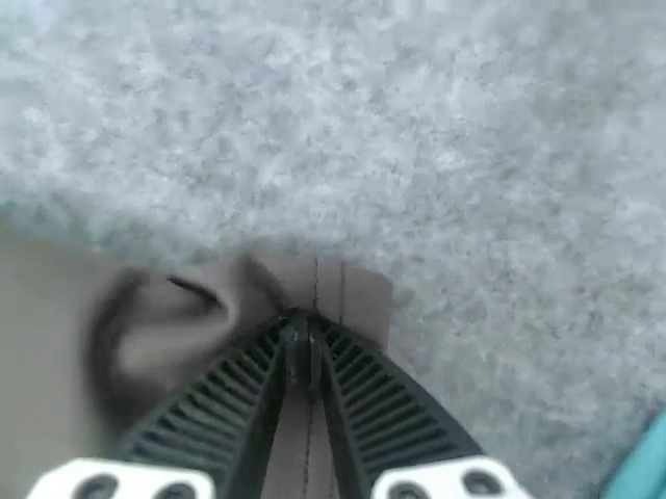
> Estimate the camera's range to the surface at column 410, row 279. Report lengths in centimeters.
Its depth is about 12.7 cm.
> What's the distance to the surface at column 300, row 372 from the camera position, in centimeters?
It's 12.3 cm away.
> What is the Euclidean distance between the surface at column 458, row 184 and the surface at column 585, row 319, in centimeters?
My estimate is 5.3 cm.
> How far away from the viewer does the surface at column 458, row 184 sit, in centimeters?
12.5 cm from the camera.
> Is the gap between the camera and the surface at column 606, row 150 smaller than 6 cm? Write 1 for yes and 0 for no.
0
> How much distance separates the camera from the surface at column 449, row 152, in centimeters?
Around 12.4 cm.
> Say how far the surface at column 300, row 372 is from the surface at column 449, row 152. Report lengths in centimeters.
Somewhere around 7.0 cm.
